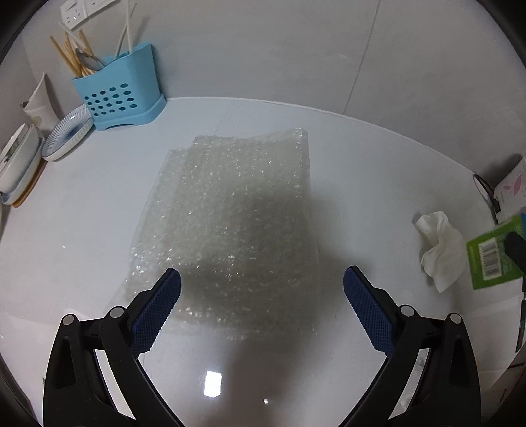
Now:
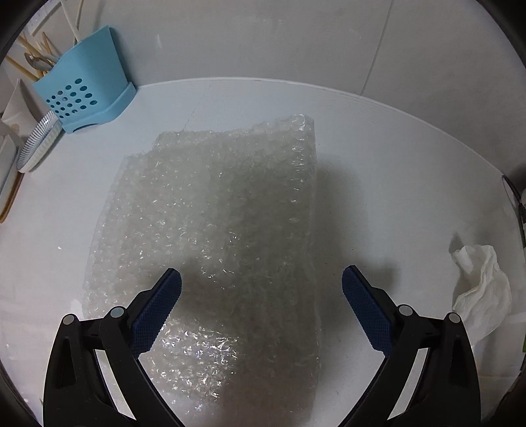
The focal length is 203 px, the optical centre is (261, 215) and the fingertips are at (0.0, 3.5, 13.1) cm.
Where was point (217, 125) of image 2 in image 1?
[239, 133]
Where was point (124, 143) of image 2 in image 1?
[164, 142]
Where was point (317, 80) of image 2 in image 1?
[311, 103]
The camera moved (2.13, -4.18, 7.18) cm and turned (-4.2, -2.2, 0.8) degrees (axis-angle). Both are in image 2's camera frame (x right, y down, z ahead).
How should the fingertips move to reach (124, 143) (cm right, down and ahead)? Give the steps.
Same point in image 1: (164, 142)
Lens distortion: too large to triangulate
Depth by eye: about 17.9 cm
Right of the camera: about -15.4 cm
Down from the camera: about -8.1 cm
Offset = (right, down, depth) - fingertips = (-15.4, -8.1, 17.9) - (0.0, 3.5, 13.1) = (-15.4, -11.6, 4.8) cm
Between the fingers? no
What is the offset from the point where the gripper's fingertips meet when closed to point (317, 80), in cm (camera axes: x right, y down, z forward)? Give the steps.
Same point in image 1: (311, 103)
Lens distortion: too large to triangulate
Depth by eye: about 20.2 cm
Right of the camera: about 6.9 cm
Down from the camera: about -16.7 cm
Offset = (right, down, depth) - fingertips = (6.9, -16.7, 20.2) - (0.0, 3.5, 13.1) = (6.9, -20.2, 7.1) cm
Between the fingers? no
